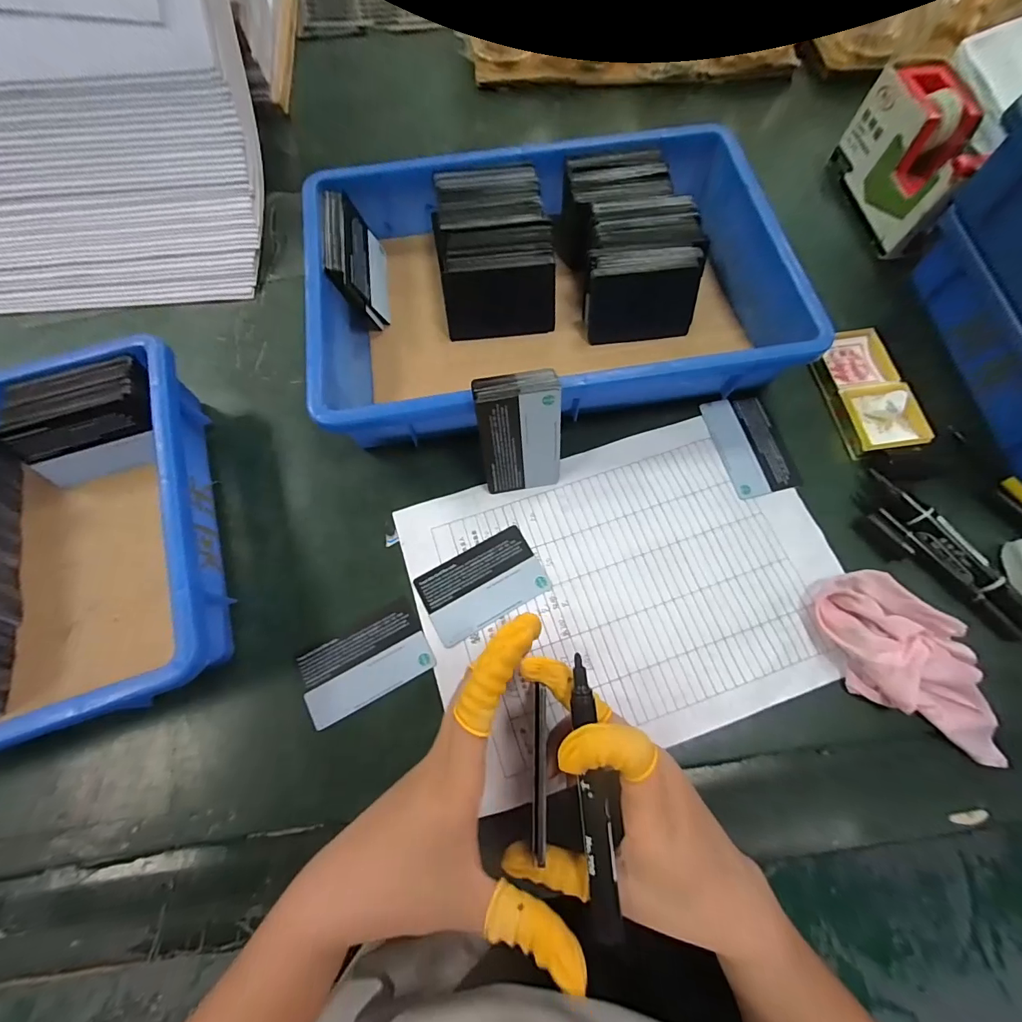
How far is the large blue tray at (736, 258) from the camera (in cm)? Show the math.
Edges: (304, 388), (827, 314)
Real size ≈ 43.6 cm
Apparent size = √((827 - 304)² + (388 - 314)²) = 528 px
Focal length ≈ 440 px
Distance = focal length · real size / apparent size = 440 · 43.6 / 528 = 36.3 cm
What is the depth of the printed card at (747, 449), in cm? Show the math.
Edges: (728, 400), (767, 494)
Real size ≈ 8.0 cm
Apparent size = √((767 - 728)² + (494 - 400)²) = 102 px
Distance = focal length · real size / apparent size = 440 · 8.0 / 102 = 34.5 cm
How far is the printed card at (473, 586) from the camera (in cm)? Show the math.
Edges: (428, 617), (536, 557)
Real size ≈ 8.7 cm
Apparent size = √((536 - 428)² + (617 - 557)²) = 124 px
Distance = focal length · real size / apparent size = 440 · 8.7 / 124 = 30.9 cm
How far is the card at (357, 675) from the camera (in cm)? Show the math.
Edges: (303, 698), (422, 632)
Real size ≈ 9.1 cm
Apparent size = √((422 - 303)² + (698 - 632)²) = 136 px
Distance = focal length · real size / apparent size = 440 · 9.1 / 136 = 29.4 cm
